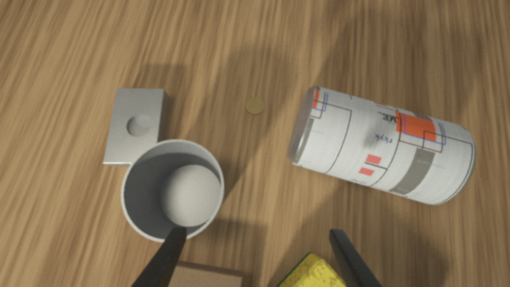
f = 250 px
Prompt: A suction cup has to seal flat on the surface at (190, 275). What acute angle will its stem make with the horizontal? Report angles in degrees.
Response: 90 deg

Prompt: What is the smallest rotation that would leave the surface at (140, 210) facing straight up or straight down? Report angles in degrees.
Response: 84 deg

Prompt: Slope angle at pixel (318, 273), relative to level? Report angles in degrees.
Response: 0 deg

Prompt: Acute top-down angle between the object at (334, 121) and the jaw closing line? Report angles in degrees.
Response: 16 deg

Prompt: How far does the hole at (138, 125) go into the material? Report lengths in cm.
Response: 0.5 cm

